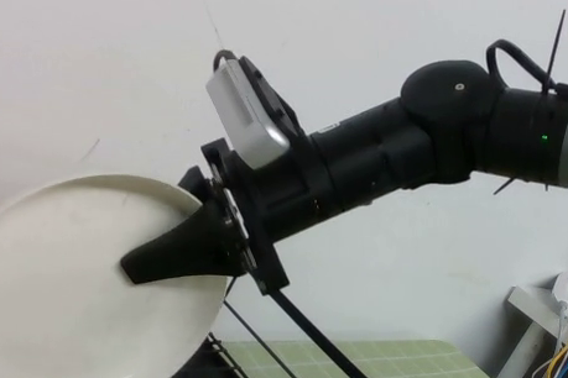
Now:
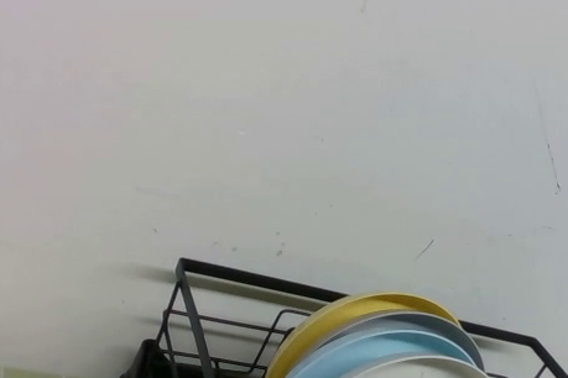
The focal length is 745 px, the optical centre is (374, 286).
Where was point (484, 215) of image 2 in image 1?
[150, 108]
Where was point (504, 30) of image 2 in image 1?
out of view
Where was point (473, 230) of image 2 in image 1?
[140, 125]
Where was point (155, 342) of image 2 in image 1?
out of view
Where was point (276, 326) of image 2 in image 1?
out of view
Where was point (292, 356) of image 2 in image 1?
out of view
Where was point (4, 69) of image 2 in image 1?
out of view
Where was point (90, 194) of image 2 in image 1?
out of view
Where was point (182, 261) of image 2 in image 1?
out of view
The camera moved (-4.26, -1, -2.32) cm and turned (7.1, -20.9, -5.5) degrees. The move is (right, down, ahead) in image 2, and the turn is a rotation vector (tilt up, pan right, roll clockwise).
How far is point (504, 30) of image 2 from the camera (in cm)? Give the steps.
Same point in image 1: out of view, so can't triangulate
Estimated depth ~ 65.7 cm
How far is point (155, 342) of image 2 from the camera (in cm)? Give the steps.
Same point in image 1: out of view, so can't triangulate
Estimated depth ~ 71.3 cm
